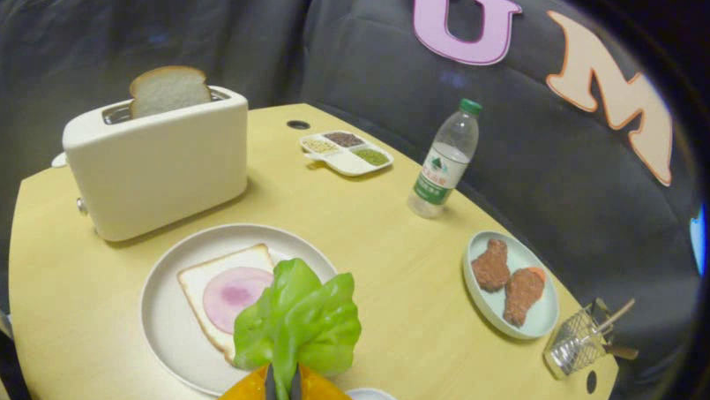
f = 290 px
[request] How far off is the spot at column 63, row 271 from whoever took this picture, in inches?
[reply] 8.2
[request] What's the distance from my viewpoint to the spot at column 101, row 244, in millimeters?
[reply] 261
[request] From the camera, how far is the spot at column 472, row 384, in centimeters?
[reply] 26.0
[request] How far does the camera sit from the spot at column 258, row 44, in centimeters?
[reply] 71.1
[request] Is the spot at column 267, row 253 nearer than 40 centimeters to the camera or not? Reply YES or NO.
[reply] YES
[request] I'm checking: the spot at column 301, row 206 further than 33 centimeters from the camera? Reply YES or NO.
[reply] YES
